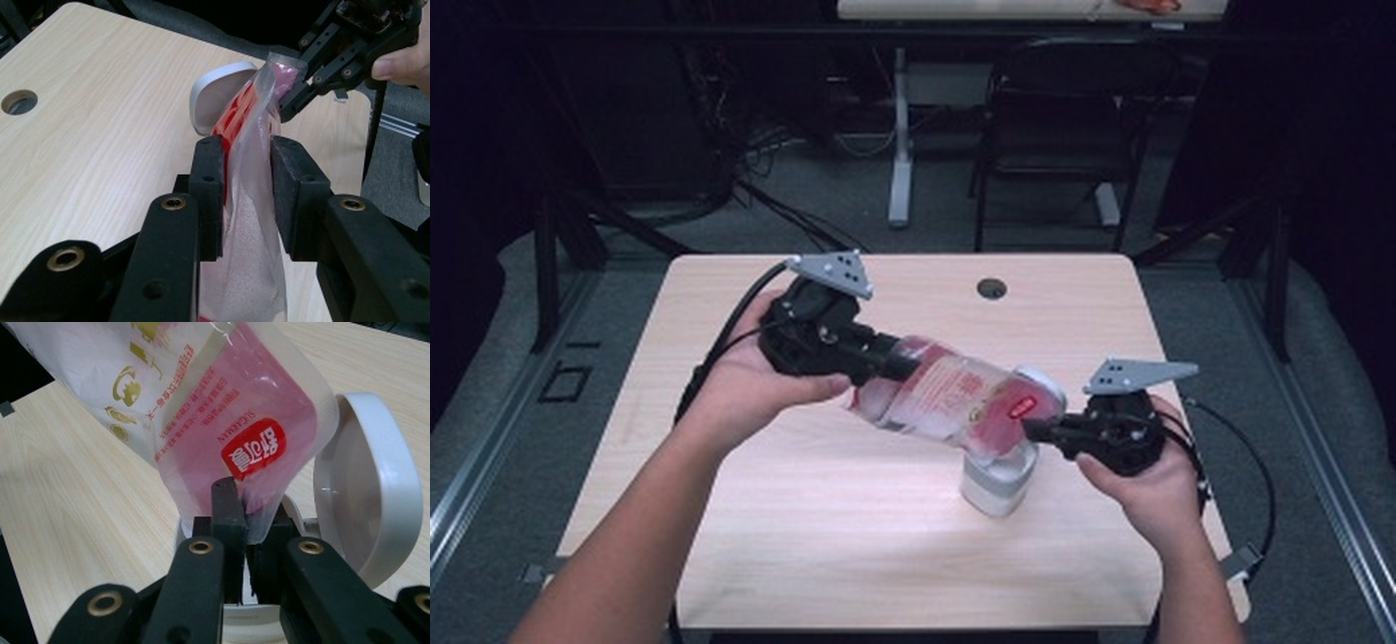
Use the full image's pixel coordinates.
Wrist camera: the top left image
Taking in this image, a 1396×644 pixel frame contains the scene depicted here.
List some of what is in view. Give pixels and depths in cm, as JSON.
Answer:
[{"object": "pouch", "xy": [247, 202], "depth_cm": 10.0}]

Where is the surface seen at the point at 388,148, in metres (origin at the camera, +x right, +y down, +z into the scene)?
(0.744, -0.055, 1.222)

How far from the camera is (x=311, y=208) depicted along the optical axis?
0.082 m

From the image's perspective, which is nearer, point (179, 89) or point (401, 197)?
point (179, 89)

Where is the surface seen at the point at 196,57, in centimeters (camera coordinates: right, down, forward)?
(-3.2, -18.5, 52.0)

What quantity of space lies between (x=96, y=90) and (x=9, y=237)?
239mm

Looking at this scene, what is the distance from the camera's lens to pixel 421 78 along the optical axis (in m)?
0.265

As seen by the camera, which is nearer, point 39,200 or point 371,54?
point 371,54

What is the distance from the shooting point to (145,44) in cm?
52.6

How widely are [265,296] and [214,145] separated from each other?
0.057 m

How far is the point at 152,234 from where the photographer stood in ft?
0.213

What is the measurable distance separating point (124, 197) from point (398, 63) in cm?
33.1

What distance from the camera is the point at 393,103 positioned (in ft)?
4.397

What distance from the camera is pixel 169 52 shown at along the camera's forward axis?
520mm

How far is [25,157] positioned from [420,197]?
127.9 cm

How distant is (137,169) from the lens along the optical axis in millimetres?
401

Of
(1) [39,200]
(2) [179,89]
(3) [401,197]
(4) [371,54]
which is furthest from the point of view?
(3) [401,197]

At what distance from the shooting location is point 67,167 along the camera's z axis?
0.397 m
